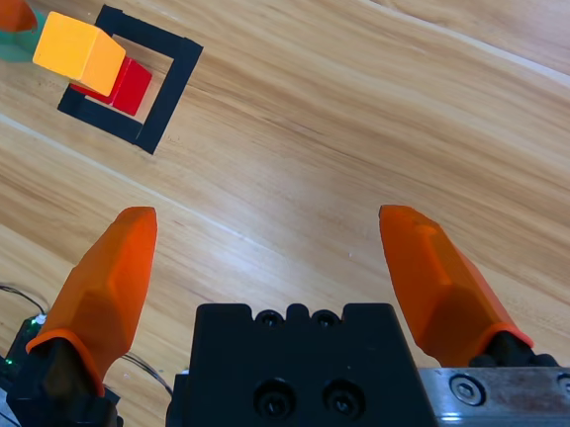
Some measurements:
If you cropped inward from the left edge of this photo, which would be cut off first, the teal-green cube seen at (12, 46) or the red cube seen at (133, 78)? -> the teal-green cube
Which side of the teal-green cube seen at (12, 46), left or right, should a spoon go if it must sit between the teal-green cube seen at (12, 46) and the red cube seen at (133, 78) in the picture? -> right
